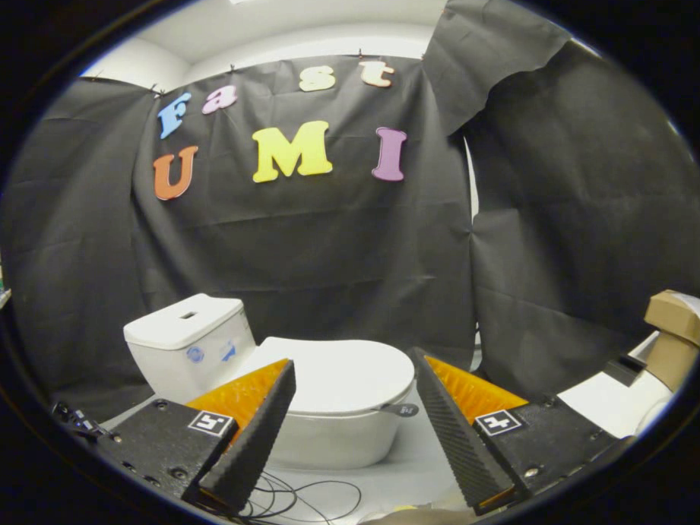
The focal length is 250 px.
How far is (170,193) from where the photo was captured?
1136mm

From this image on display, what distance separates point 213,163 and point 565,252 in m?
1.647

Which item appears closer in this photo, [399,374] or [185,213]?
[399,374]

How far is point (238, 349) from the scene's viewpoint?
0.625 meters

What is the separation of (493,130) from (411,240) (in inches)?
28.29

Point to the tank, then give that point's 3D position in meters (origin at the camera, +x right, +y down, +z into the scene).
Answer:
(189, 346), at (-0.344, 0.201, 0.408)

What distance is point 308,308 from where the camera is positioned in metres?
1.238

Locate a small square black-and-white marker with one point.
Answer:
(210,423)

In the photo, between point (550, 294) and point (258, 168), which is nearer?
point (550, 294)

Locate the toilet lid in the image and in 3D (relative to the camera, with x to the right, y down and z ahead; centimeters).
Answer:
(341, 372), at (-2.3, 30.8, 54.2)

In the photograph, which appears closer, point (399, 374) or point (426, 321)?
point (399, 374)

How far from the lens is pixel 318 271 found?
120.9 centimetres

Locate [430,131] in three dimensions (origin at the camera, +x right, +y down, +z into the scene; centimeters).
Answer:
(39.2, -75.1, 100.5)

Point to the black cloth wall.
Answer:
[322, 239]

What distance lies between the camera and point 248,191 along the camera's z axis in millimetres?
1143

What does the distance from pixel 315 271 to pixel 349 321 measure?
14.00 inches

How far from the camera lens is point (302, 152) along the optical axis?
110.0 centimetres

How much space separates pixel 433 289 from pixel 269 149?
3.904ft

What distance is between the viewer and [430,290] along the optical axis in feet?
3.908

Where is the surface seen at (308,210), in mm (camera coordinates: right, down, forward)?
(-200, -292, 1156)

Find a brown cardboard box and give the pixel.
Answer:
(676, 315)

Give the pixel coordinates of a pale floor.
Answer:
[413, 460]

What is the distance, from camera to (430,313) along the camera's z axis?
118.7 centimetres
